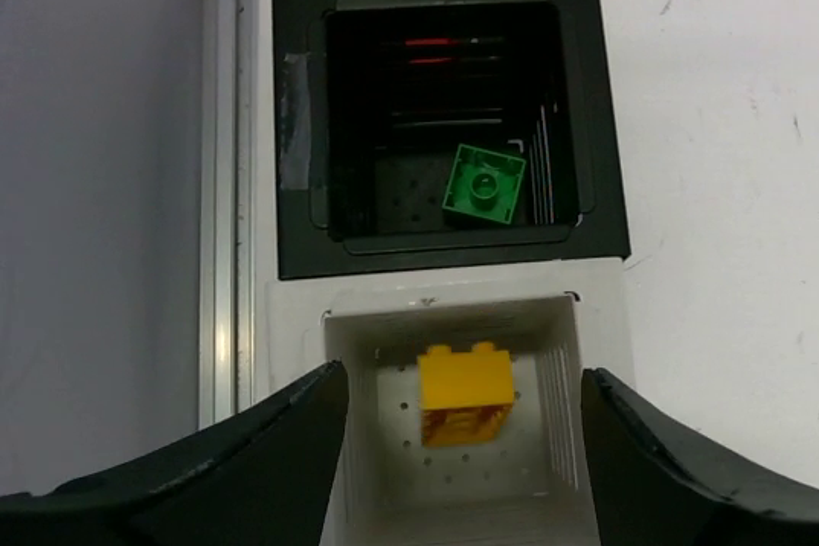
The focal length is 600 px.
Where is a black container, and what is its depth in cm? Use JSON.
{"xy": [415, 55], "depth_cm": 21.5}
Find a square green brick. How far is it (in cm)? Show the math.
Position in the image: (485, 177)
Endpoints: (450, 176), (517, 192)
Size in pixels = sqrt((517 - 450)^2 + (192 - 176)^2) = 69 px
Actual size: about 3.2 cm
Distance from the camera = focal length * actual size / size in pixels = 600 * 3.2 / 69 = 27.8 cm
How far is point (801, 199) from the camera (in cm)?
32.6
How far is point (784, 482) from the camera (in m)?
0.081
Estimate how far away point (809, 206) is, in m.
0.326
